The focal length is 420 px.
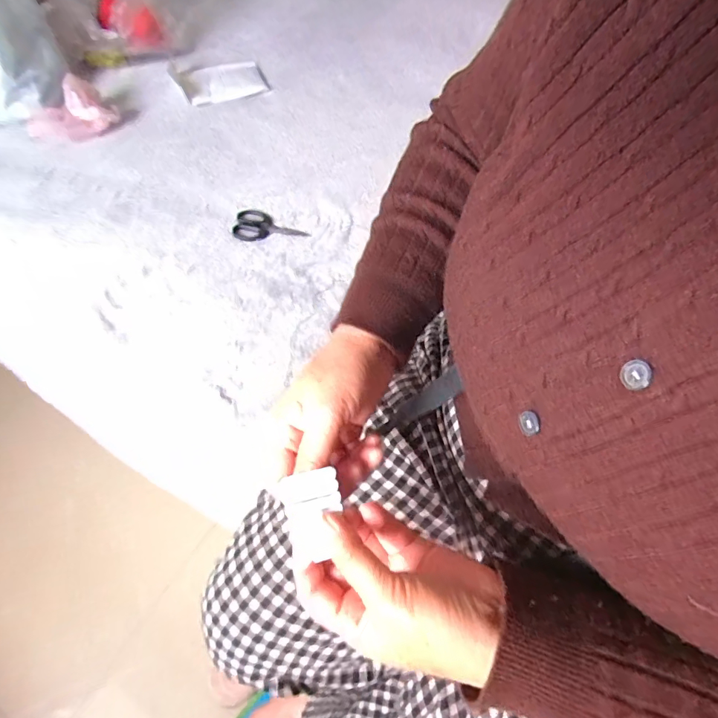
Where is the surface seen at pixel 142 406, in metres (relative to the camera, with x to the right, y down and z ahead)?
(-0.264, 0.058, 0.517)

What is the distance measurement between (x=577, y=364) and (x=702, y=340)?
4.6 centimetres

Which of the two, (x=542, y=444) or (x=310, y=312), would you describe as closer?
(x=542, y=444)

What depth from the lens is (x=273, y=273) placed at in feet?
2.05

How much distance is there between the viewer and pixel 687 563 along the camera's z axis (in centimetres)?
16.3

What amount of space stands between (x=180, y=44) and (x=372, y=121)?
47.8 cm

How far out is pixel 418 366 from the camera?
415 millimetres

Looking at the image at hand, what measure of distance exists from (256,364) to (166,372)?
4.30 inches

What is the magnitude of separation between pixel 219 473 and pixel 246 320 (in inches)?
8.01

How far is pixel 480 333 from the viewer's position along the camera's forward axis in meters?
0.23

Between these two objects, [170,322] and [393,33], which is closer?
[170,322]

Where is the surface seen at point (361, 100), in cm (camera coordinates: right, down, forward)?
(0.5, -49.8, 81.7)

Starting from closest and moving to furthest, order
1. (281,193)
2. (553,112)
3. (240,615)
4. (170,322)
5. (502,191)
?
1. (553,112)
2. (502,191)
3. (240,615)
4. (170,322)
5. (281,193)

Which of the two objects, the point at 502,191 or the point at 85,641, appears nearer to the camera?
the point at 502,191

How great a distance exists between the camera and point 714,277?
15.1 cm

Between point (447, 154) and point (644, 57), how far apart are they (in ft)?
0.56

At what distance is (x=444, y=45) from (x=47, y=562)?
1.42 meters

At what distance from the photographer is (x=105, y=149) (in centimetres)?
73.1

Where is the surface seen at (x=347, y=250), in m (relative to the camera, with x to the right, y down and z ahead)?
(-0.018, -0.166, 0.651)

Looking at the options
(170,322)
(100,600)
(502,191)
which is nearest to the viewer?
(502,191)

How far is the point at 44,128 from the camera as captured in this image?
2.359ft

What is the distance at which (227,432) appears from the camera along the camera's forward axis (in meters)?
0.49

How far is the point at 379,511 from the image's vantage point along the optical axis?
0.845ft
